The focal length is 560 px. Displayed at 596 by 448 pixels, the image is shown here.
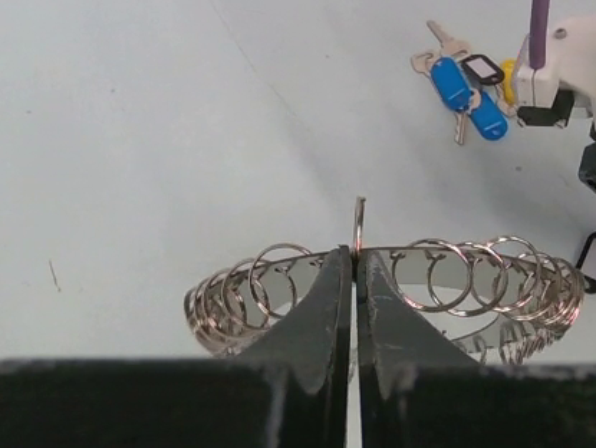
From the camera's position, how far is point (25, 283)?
15.51 inches

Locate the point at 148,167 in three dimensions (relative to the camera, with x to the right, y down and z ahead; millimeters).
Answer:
(-109, -42, 427)

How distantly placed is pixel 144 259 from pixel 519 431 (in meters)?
0.382

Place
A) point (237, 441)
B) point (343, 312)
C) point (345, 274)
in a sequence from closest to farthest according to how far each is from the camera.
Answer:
point (237, 441)
point (343, 312)
point (345, 274)

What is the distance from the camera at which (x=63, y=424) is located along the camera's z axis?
1.37 inches

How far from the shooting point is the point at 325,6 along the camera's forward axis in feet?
1.602

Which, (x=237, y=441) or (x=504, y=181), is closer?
(x=237, y=441)

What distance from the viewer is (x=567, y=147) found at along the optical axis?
0.409 m

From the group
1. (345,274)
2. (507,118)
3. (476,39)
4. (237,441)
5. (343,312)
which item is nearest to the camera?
(237,441)

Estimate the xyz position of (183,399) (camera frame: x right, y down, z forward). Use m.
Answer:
(-0.007, 0.010, 0.035)

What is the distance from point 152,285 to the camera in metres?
0.387

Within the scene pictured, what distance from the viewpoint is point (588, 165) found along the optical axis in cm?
27.6

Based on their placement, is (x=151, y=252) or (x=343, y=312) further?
(x=151, y=252)

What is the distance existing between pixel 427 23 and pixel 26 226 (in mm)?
353

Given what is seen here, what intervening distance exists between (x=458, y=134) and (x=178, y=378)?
1.352 feet

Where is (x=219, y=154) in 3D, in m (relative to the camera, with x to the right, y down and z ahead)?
(-0.058, -0.053, 0.428)

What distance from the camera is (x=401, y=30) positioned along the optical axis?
0.471 m

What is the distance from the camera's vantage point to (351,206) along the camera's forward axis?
401 millimetres

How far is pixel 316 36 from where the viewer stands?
0.473 m

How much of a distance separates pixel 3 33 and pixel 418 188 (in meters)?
0.375

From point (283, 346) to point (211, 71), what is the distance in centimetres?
40.9

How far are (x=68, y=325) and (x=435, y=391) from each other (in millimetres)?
382

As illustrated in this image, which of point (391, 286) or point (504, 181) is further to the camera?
point (504, 181)
